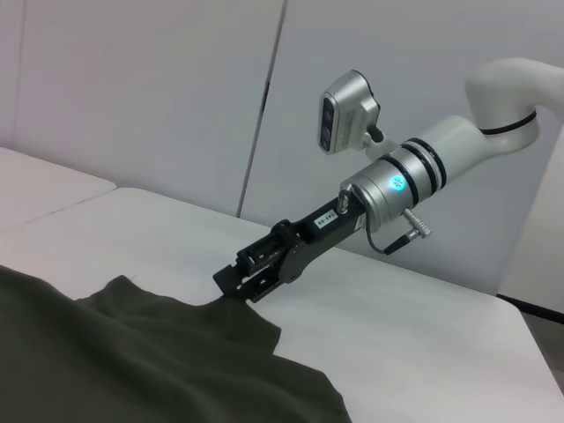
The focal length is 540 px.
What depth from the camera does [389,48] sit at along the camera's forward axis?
0.71 meters

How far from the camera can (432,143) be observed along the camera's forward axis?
1.737 ft

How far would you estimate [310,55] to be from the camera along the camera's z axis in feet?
2.42

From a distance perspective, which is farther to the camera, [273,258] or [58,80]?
[58,80]

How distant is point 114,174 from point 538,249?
5.237ft

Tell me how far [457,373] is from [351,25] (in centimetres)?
45.5

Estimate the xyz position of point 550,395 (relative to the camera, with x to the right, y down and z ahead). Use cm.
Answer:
(26.4, 17.4, 52.2)

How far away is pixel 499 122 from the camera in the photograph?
0.53 metres

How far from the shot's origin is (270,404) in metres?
0.39

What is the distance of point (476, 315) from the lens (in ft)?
2.20

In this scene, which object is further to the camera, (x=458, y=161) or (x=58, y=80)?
(x=58, y=80)

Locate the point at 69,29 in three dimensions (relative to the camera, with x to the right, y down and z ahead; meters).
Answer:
(-0.306, -0.275, 0.803)

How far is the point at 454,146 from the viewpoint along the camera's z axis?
52.8 cm

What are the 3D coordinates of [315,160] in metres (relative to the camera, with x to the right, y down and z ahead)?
(0.056, -0.078, 0.776)

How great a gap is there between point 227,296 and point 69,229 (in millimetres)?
224

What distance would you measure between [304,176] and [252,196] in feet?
0.28

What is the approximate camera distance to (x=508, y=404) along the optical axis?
0.49 meters

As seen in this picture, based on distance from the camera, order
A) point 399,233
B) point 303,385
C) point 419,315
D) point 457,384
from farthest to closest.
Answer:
1. point 399,233
2. point 419,315
3. point 457,384
4. point 303,385

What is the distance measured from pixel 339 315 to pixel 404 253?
0.24 m

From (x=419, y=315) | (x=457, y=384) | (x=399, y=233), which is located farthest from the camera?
(x=399, y=233)

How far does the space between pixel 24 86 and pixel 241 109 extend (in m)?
0.35

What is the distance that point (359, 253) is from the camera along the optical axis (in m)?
0.79

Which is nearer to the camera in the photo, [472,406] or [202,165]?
[472,406]
